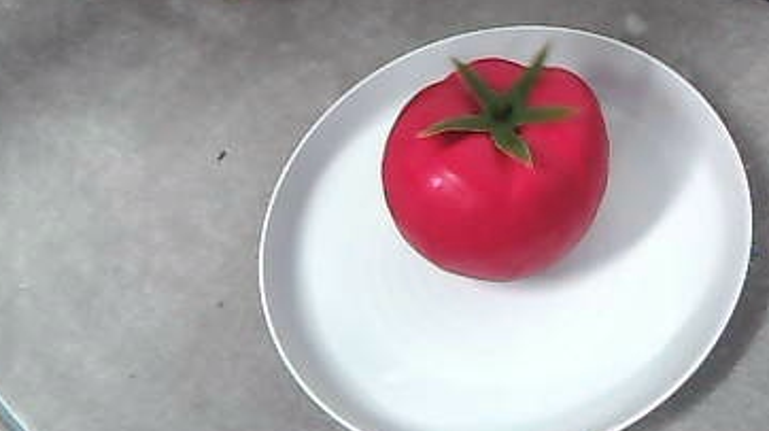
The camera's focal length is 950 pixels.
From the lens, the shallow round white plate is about 36.6 cm away.
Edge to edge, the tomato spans 7.7 cm.
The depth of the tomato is 31.8 cm.
